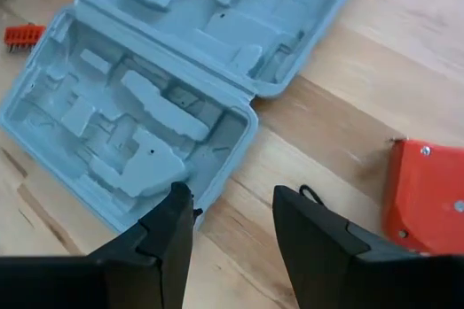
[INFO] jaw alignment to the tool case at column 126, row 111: Left by 77 millimetres and up by 5 millimetres
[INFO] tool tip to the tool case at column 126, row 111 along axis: 130 millimetres
